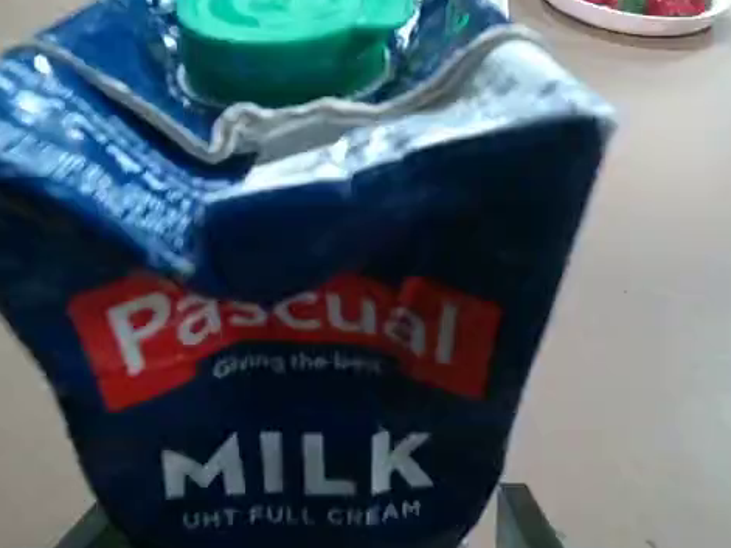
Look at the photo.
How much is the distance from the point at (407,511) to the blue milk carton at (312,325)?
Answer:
roughly 4.4cm
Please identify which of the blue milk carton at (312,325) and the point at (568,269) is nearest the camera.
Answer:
the blue milk carton at (312,325)
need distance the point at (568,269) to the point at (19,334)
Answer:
roughly 29.6cm
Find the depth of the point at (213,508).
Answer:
roughly 10.0cm
